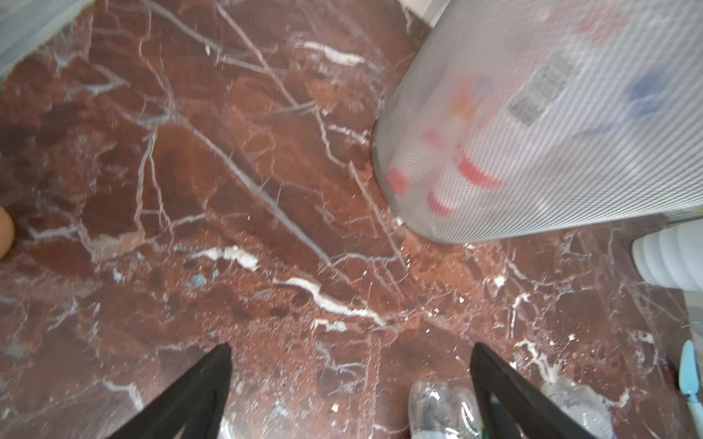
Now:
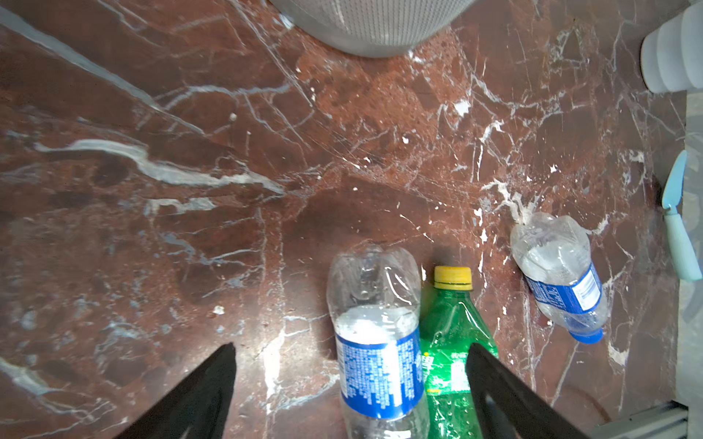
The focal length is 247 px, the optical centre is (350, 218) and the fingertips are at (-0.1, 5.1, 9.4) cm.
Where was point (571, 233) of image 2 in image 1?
[591, 403]
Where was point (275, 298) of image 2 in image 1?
[369, 407]
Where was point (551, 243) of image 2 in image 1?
[576, 408]
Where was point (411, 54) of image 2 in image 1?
[466, 243]
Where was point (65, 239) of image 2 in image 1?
[270, 337]
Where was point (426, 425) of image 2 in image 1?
out of view
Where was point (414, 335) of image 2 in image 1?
out of view
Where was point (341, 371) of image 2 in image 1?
out of view
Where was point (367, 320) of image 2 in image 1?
out of view
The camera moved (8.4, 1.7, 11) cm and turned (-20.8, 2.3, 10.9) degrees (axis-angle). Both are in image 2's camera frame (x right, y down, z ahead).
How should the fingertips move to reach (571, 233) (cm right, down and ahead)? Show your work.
Same point in image 1: (591, 403)
Lens distortion: small, but non-square pixels can throw off triangulation
Depth by eye ~ 22.2 cm
Right of the camera ~ 19.9 cm
Down from the camera ~ 1.2 cm
From the fingertips = (right, down, depth) - fingertips = (19.9, 1.2, 22.2) - (-0.1, 5.1, 9.4) = (20.0, -3.9, 12.8) cm
Would closing now pinch that exact spot? no
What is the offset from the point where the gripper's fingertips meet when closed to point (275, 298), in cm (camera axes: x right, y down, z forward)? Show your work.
Same point in image 1: (369, 407)
Lens distortion: small
Without the rotation = (369, 407) rotated by (20.8, -2.3, -10.9) degrees = (378, 287)
Shift in x = 378 - 275 = 103 px
Pixels from centre = 378 - 350 = 28 px
Depth = (focal length * move right - pixels from centre * move ahead) / shift = (247 * 8.4 - 28 * 11) / 103 = (2074.8 - 308) / 103 = 1766.8 / 103 = 17.2 cm
Right of the camera ~ -5.2 cm
Down from the camera ~ 5.2 cm
From the fingertips = (right, down, depth) - fingertips = (-5.2, 5.2, 17.2) - (-0.1, 5.1, 9.4) = (-5.1, 0.1, 7.8) cm
Would closing now pinch that exact spot? no
